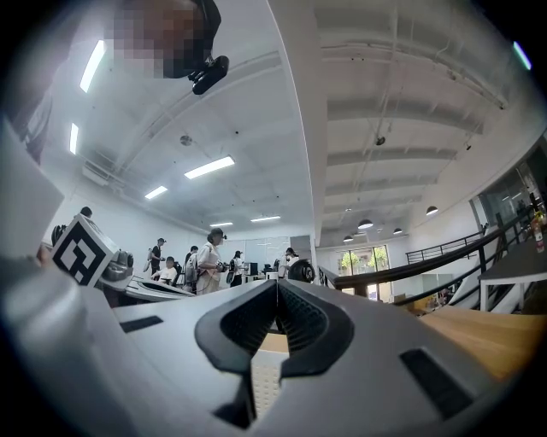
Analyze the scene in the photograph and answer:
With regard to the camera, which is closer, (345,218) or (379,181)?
(379,181)

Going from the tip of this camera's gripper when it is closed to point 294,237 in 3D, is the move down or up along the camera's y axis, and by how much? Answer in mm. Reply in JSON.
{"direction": "down", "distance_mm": 916}

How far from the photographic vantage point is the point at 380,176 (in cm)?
386.6

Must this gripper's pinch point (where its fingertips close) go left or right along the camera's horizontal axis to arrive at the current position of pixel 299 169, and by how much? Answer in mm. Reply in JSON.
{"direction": "right", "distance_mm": 722}

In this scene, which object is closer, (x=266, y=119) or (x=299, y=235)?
(x=266, y=119)

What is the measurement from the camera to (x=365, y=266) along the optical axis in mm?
5385

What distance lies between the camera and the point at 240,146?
286.5cm

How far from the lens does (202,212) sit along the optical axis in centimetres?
611.0

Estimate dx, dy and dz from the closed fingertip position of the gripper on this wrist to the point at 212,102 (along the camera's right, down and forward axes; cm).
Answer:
(-116.0, -215.3, 166.8)

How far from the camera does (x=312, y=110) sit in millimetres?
805

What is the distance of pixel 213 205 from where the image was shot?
5.522m

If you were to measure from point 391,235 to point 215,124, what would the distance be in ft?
28.749

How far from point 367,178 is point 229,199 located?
213.23 inches

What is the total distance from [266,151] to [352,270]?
20.804 ft

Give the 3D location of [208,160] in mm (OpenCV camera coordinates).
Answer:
(-1854, -1554, 3142)

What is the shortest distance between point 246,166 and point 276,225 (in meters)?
3.326

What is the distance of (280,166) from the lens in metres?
3.595

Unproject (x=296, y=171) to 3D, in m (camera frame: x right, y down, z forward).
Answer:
(0.619, -1.380, 3.764)

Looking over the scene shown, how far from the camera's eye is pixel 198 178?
12.509 ft

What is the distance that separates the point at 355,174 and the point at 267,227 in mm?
4352

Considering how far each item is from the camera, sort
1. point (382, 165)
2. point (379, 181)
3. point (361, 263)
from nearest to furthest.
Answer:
1. point (382, 165)
2. point (379, 181)
3. point (361, 263)

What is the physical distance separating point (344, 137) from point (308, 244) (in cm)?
432.2

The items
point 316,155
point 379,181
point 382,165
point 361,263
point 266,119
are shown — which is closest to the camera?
point 316,155

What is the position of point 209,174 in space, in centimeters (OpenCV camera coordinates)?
(-206.5, -132.0, 368.8)

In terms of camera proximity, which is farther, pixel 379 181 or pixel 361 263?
pixel 361 263

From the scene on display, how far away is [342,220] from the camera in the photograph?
6.349m

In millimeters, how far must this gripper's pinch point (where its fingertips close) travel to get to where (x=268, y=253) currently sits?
5912
